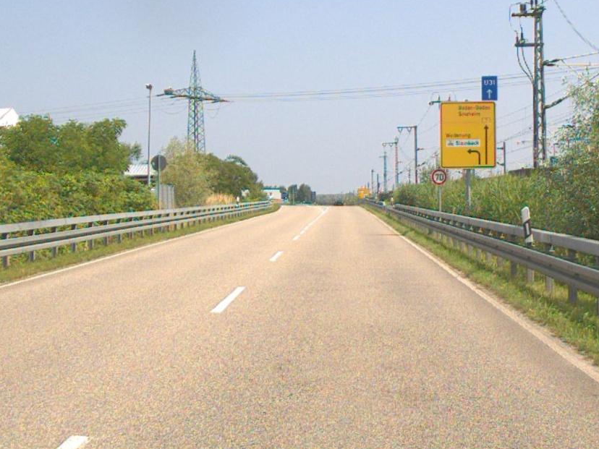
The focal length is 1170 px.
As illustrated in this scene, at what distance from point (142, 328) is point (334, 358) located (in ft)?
10.0

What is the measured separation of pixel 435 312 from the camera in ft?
47.9

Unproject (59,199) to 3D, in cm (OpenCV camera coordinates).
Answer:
(-659, -66, 3268)

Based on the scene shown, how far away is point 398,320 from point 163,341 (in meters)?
3.15

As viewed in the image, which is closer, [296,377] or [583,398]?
[583,398]

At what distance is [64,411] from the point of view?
8.24 m

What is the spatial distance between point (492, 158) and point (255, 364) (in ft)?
112

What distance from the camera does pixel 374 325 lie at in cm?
1329

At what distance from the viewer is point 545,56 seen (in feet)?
189

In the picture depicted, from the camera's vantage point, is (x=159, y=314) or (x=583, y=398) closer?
(x=583, y=398)

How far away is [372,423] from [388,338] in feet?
14.2

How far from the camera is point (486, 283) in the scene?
1918 centimetres

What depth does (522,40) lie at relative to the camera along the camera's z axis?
191ft

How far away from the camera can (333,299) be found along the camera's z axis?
16250 mm

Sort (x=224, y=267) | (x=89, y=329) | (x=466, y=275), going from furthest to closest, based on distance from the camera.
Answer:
(x=224, y=267) > (x=466, y=275) > (x=89, y=329)

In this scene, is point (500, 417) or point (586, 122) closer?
point (500, 417)

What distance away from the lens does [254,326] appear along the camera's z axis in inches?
514

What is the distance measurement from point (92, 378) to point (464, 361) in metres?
3.32

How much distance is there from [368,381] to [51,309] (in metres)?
6.65

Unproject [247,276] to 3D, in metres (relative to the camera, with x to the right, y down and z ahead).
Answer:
(-0.90, 0.87, 20.57)

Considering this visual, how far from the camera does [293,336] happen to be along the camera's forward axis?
1234 centimetres

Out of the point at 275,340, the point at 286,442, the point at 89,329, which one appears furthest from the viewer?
the point at 89,329

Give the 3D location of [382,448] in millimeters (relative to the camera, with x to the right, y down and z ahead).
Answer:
(495, 1270, 6958)
